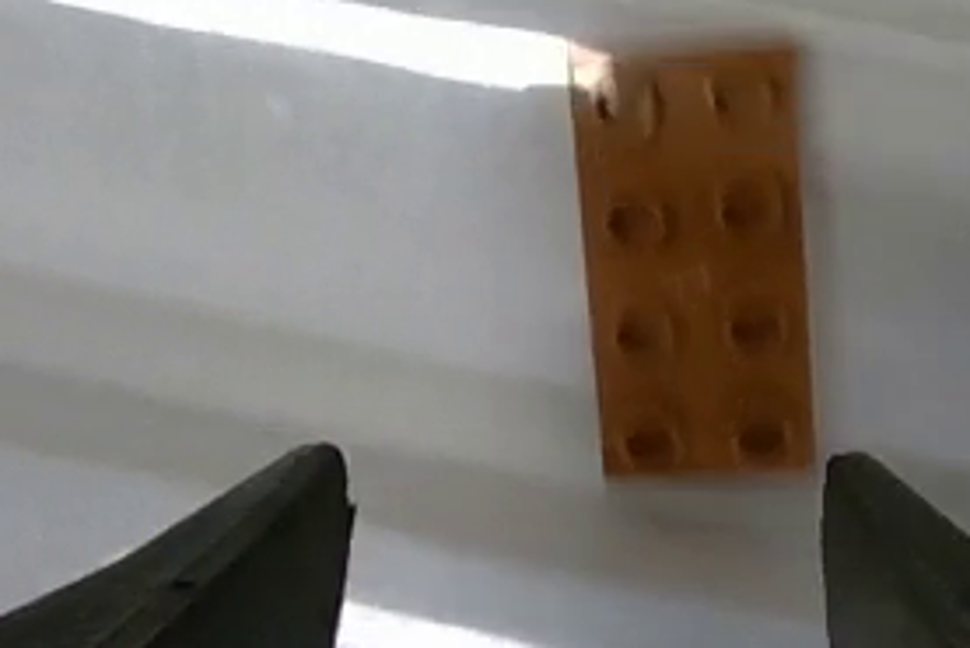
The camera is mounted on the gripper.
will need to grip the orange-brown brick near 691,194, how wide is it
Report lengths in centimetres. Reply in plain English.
About 3.1 cm.
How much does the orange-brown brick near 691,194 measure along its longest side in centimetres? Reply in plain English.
I'd say 6.0 cm.
